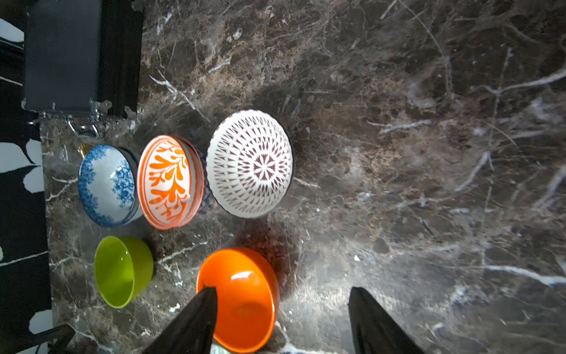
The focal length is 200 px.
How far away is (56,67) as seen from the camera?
37.8cm

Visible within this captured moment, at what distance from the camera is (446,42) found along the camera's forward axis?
0.200m

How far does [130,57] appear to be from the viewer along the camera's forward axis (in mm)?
363

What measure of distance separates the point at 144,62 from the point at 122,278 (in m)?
0.385

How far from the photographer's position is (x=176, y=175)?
30.8cm

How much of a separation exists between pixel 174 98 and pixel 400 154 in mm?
357

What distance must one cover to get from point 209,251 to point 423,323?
29.0 centimetres

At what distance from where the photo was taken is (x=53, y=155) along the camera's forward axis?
51.7 centimetres

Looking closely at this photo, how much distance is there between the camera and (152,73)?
0.368 metres

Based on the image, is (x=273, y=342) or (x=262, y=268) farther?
(x=273, y=342)

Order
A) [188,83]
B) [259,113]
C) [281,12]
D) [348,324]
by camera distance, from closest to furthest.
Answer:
1. [259,113]
2. [348,324]
3. [281,12]
4. [188,83]

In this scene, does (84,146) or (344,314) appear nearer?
(344,314)

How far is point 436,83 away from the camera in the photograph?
204mm

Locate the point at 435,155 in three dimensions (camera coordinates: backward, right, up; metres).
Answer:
(-0.205, 0.160, 0.026)

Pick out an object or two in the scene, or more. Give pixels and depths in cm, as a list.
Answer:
- lime bowl [122, 271]: 38.0 cm

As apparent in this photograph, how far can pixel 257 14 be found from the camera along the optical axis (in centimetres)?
28.3

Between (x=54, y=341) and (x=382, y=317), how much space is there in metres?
0.372

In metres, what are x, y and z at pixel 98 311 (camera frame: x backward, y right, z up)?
(-0.446, -0.409, -0.271)
